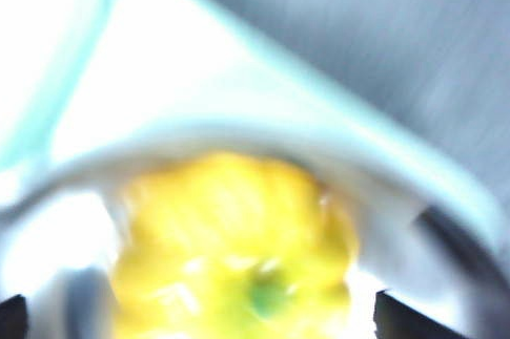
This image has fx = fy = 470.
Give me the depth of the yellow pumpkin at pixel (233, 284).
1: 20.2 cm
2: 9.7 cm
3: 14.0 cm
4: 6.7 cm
3
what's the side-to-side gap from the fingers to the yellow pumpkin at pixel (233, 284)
right 0.9 cm
